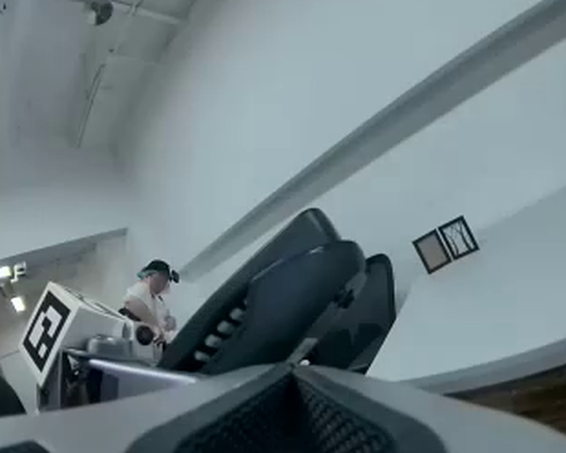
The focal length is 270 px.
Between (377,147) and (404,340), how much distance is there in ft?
3.27

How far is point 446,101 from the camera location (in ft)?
3.53

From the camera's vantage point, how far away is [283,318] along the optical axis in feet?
0.46

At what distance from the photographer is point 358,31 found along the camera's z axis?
110.8 centimetres

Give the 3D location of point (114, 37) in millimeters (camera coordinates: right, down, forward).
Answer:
(-1234, -1349, 1623)

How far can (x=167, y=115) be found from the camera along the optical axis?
2104 mm

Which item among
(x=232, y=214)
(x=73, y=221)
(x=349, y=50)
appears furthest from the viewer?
(x=73, y=221)

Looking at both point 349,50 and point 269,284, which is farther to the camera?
point 349,50

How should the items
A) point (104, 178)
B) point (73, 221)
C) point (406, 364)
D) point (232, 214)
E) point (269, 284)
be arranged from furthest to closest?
point (104, 178) → point (73, 221) → point (232, 214) → point (406, 364) → point (269, 284)

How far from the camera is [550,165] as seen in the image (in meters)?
0.86

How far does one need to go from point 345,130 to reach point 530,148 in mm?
849

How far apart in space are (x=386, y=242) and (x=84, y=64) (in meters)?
2.60

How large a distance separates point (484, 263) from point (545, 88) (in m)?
0.83

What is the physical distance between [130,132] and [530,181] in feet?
10.26

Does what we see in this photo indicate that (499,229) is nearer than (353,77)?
Yes

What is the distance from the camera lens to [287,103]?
1430mm

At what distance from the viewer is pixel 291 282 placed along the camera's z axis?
0.14m

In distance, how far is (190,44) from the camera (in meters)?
1.78

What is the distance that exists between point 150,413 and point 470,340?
0.62 metres

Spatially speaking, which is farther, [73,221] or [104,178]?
[104,178]

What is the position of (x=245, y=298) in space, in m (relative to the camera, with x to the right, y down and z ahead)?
(-0.022, 0.041, 0.154)

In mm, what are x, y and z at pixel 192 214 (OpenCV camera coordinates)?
(-717, -95, 2158)

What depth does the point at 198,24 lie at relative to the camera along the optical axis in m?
1.70
